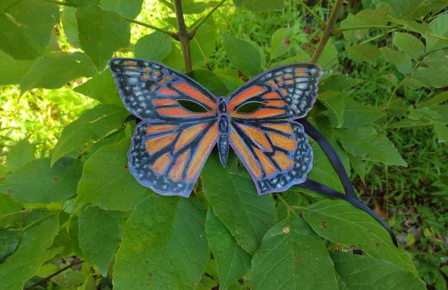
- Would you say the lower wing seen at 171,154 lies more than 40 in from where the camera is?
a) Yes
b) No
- b
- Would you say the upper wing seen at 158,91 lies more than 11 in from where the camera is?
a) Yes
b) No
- a
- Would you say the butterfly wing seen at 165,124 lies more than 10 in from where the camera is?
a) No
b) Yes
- b
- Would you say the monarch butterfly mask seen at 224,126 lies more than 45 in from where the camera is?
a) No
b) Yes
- a
